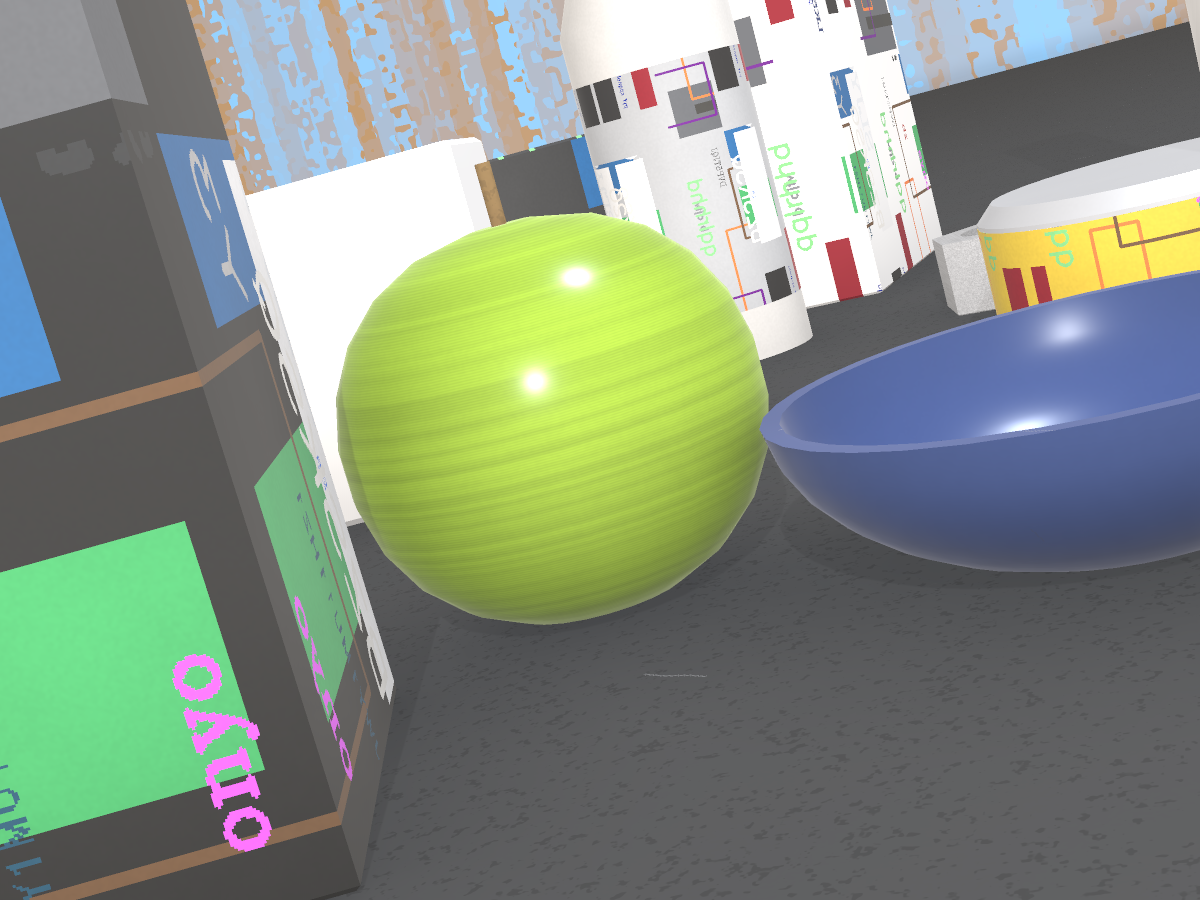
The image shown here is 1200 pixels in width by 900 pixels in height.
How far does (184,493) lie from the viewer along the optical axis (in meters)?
0.186

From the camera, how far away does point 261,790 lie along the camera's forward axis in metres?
0.192

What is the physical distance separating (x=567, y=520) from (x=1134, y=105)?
3.314ft

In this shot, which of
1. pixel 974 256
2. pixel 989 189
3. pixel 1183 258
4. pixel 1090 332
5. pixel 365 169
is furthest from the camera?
pixel 989 189

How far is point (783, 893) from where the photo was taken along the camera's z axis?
6.54 inches

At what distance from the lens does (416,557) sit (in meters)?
0.263

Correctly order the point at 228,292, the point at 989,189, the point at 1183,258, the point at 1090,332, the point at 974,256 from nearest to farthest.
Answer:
the point at 228,292
the point at 1090,332
the point at 1183,258
the point at 974,256
the point at 989,189

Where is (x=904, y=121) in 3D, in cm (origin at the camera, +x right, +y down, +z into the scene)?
(11.3, -12.2, 64.3)

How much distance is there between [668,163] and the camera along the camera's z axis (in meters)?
0.492

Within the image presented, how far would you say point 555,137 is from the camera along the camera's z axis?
10.897 feet

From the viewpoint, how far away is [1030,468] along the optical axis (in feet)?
0.679

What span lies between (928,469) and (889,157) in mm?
418

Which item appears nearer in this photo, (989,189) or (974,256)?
(974,256)

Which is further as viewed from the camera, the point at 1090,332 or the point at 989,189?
the point at 989,189

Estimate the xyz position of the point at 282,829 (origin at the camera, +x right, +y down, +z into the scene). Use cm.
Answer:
(-3.5, 4.2, 19.3)

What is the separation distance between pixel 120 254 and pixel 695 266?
110mm

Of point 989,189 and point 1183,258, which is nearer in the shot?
point 1183,258

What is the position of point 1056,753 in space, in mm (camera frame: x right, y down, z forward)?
(48, 32, 181)

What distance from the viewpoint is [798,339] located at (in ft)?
1.674

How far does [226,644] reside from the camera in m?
0.189

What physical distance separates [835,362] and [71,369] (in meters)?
0.304

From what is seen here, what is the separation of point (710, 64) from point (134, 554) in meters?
0.337

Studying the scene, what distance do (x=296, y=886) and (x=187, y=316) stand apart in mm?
65
